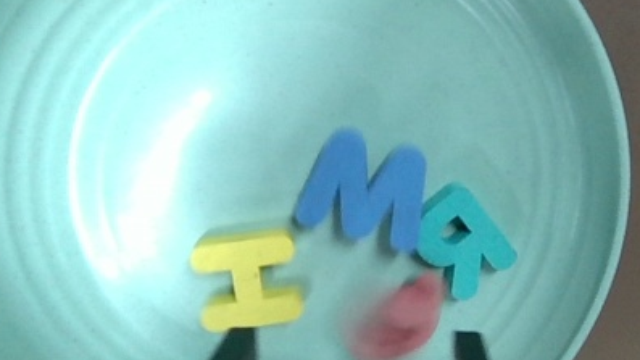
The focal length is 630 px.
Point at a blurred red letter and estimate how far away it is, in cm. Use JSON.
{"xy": [400, 322], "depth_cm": 20.9}
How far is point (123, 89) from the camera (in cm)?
18.4
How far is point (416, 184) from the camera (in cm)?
19.7
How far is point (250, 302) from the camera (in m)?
0.20
